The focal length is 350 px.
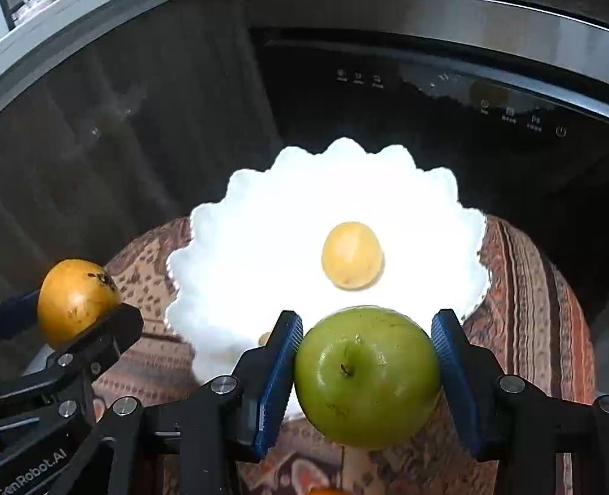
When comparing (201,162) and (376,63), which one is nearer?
(376,63)

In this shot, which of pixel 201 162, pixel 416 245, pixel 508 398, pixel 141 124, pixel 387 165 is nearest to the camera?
pixel 508 398

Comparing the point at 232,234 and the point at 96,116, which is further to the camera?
the point at 96,116

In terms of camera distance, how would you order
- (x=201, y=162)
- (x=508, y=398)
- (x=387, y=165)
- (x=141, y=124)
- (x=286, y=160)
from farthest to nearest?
(x=201, y=162) → (x=141, y=124) → (x=286, y=160) → (x=387, y=165) → (x=508, y=398)

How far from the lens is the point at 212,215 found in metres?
0.360

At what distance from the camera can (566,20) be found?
172 millimetres

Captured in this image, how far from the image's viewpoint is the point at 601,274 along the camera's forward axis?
12.43 inches

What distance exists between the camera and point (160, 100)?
46.0 cm

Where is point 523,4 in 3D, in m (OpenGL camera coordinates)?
(0.172, 0.204, -0.193)

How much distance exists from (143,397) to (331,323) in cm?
30.6

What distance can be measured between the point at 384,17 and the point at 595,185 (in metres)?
0.283

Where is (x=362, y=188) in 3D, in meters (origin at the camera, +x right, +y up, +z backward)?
(0.061, 0.062, -0.358)

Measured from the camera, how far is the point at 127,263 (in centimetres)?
44.0

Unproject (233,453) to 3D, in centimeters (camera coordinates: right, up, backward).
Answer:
(-1.7, -4.5, -6.5)

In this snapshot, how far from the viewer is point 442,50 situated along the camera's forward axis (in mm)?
288

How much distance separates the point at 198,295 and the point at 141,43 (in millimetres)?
359

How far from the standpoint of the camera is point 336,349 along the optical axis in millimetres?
92

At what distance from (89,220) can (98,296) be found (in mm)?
404

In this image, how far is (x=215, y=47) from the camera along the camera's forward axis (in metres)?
0.478

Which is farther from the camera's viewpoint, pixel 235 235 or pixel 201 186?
pixel 201 186

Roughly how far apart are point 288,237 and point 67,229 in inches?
13.61

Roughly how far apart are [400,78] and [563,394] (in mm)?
361

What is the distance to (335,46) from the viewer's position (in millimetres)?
376
